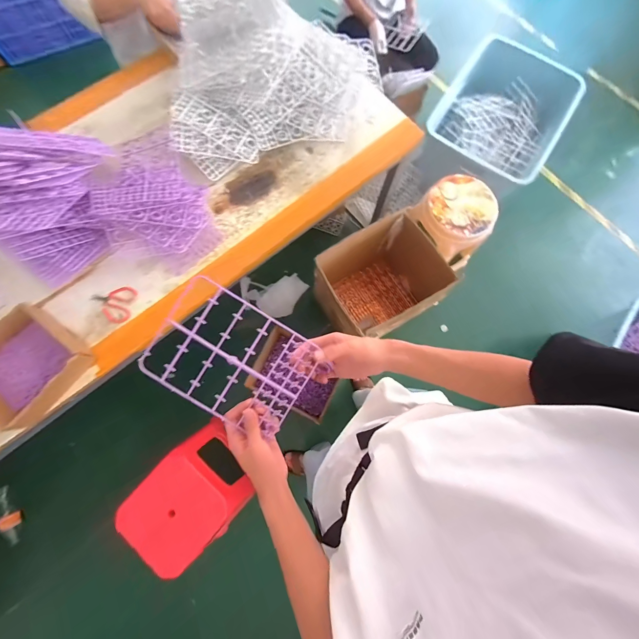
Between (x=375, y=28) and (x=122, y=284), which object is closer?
(x=122, y=284)

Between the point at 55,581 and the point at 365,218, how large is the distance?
2.104m

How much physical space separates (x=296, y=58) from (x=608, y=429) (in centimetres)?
98.6

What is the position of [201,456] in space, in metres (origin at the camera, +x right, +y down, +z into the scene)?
(-0.380, 0.442, 0.947)

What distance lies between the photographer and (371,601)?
30.4cm

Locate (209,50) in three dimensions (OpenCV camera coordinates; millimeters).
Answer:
(-272, -668, 728)

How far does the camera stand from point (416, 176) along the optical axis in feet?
4.751

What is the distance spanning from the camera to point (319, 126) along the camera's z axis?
32.53 inches

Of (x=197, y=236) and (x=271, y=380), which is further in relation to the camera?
(x=197, y=236)

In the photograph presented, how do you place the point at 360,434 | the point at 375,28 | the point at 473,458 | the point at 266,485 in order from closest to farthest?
the point at 473,458 < the point at 266,485 < the point at 360,434 < the point at 375,28

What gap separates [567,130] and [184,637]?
319.9cm

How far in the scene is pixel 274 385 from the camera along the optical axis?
443mm

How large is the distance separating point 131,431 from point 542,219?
2.445 metres

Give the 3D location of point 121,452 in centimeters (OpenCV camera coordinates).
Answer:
(-105.7, 70.9, 157.1)

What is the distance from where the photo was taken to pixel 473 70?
135.8 cm

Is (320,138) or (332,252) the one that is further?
(332,252)

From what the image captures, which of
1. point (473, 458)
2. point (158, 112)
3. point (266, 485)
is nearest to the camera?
point (473, 458)

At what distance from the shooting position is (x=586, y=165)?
147.0 centimetres

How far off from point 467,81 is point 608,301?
1257 millimetres

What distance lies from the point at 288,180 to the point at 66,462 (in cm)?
160.5

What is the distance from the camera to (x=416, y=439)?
364 millimetres

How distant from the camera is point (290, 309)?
4.510 ft

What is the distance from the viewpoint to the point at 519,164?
123.4 cm
